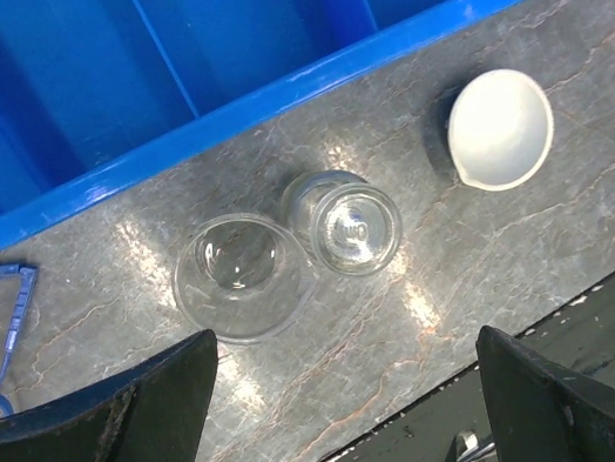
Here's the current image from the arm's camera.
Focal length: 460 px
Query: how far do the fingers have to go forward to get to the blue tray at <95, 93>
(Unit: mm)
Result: 131mm from the fingertips.
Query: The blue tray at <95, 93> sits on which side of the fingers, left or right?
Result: Left, no doubt.
